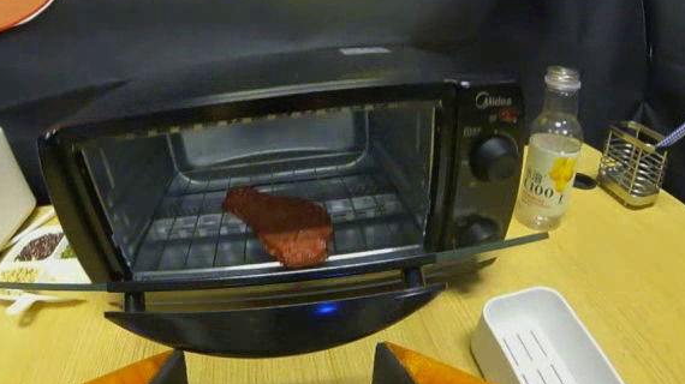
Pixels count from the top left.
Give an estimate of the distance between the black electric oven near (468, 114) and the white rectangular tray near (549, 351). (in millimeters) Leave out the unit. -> 202
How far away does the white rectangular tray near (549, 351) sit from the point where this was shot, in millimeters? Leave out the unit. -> 234
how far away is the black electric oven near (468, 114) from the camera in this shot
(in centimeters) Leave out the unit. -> 23.3
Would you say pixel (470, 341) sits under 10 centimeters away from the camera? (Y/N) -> N
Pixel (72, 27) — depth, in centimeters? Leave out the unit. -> 42.8
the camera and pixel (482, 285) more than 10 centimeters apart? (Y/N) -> Y
